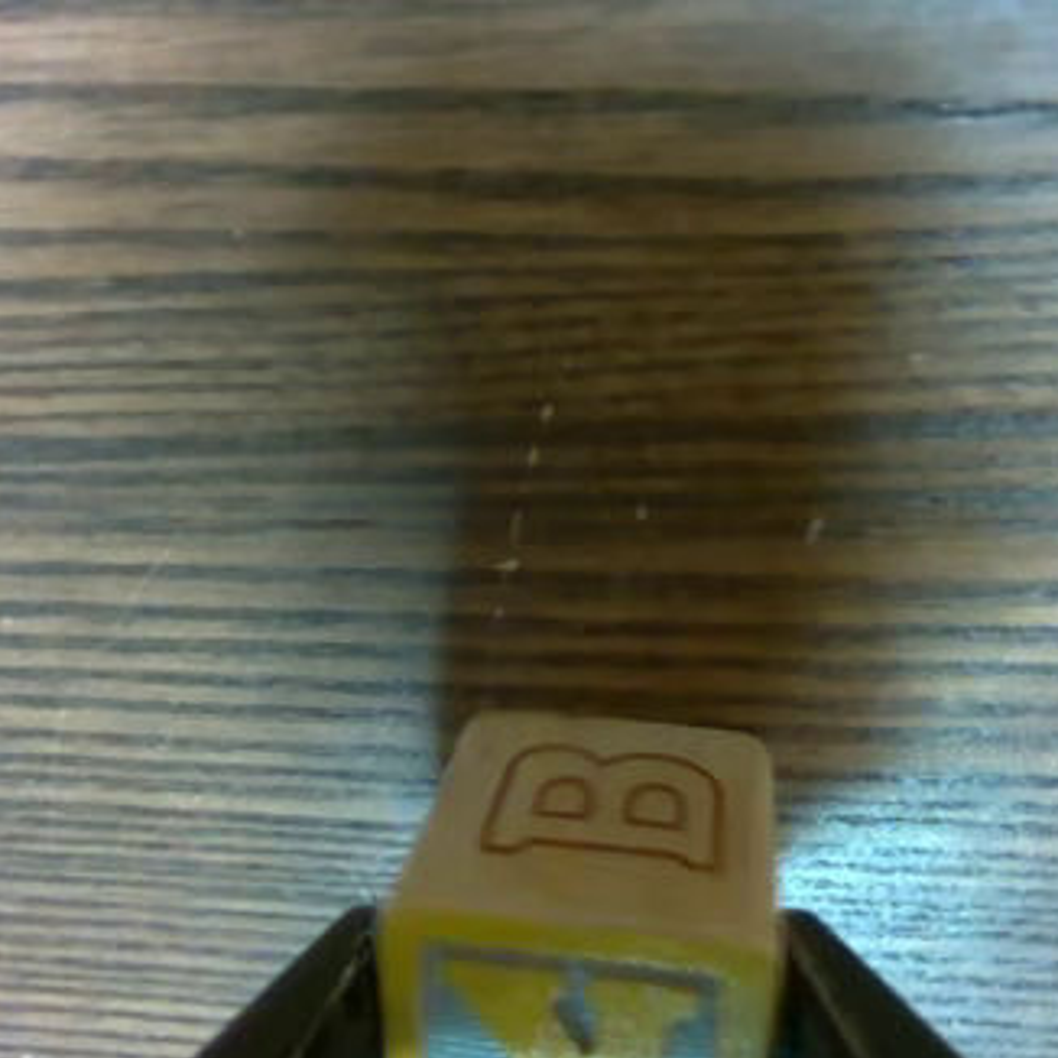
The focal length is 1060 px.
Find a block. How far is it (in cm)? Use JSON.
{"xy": [579, 913], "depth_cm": 8.0}
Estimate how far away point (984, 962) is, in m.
0.109
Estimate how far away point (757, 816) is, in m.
0.092
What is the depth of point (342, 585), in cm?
10.2
